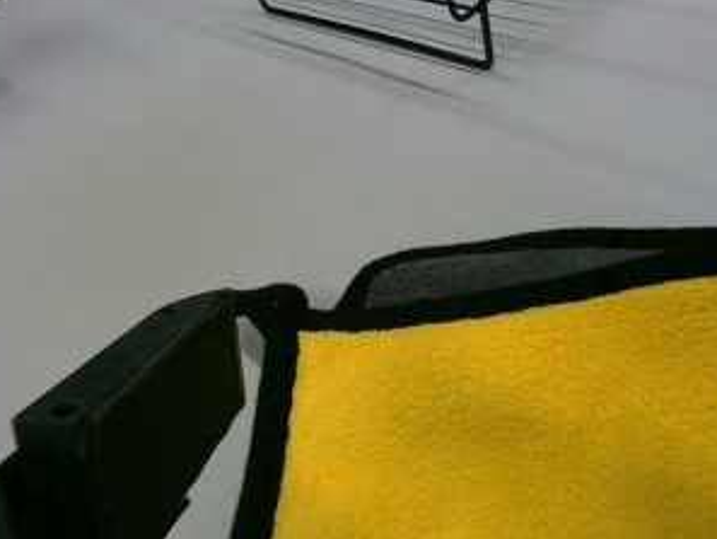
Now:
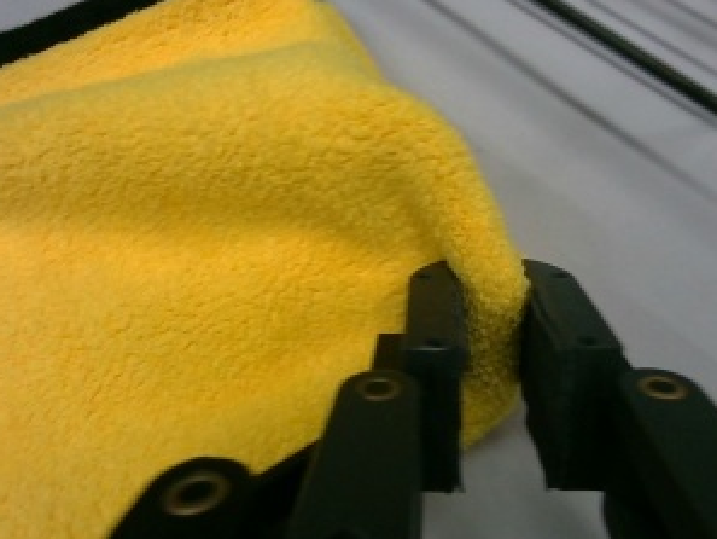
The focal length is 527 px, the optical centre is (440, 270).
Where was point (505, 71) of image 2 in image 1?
[369, 77]
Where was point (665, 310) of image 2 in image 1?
[449, 153]
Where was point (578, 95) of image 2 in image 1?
[408, 78]
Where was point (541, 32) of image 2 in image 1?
[390, 56]
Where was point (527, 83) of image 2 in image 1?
[381, 79]
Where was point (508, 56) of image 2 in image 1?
[371, 70]
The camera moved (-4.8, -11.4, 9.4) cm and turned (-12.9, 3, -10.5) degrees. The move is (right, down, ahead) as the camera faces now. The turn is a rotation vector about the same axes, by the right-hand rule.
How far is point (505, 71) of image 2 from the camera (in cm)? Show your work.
In image 1: (369, 77)
Lens distortion: small
Corrected for the turn = (369, 77) rotated by (12.9, -3, 10.5) degrees = (383, -88)
Shift in y = -88 - 71 = -159 px
Pixels from centre = -88 - 270 = -358 px
Depth = (focal length × move down - pixels from centre × move ahead) / shift = (527 × (-11.4) - (-358) × 9.4) / (-159) = (-6007.8 - (-3365.2)) / (-159) = -2642.6 / (-159) = 16.6 cm
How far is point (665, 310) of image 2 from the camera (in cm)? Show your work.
In image 1: (449, 153)
Lens distortion: small
Corrected for the turn = (449, 153) rotated by (12.9, -3, 10.5) degrees = (455, 22)
Shift in y = 22 - 310 = -288 px
Pixels from centre = 22 - 270 = -248 px
Depth = (focal length × move down - pixels from centre × move ahead) / shift = (527 × (-11.4) - (-248) × 9.4) / (-288) = (-6007.8 - (-2331.2)) / (-288) = -3676.6 / (-288) = 12.8 cm
